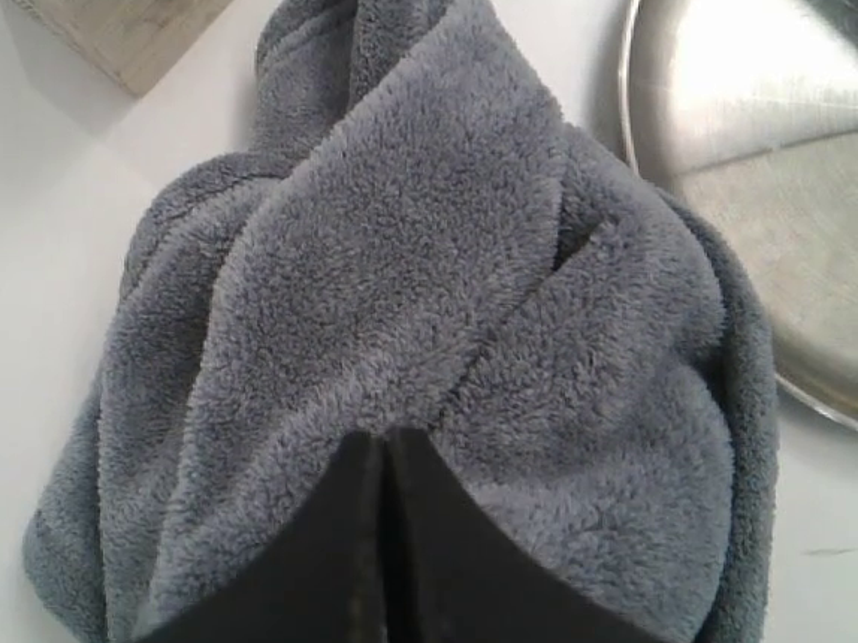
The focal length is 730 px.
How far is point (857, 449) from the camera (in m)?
0.271
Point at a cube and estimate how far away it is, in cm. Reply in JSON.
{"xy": [127, 29], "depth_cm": 26.0}
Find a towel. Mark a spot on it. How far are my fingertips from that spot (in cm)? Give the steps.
Where the fingertips would meet: at (387, 514), depth ≈ 12.0 cm
Towel: at (425, 292), depth ≈ 19.9 cm
Ahead = object depth − fingertip depth = 19.9 − 12.0 = 7.9 cm
Right of the fingertips ≈ 1.1 cm
Down from the fingertips ≈ -3.9 cm
Distance = √(ahead² + right² + down²) = √(7.9² + 1.1² + (-3.9)²) = 8.9 cm
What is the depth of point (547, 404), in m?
0.186
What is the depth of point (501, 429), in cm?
18.4
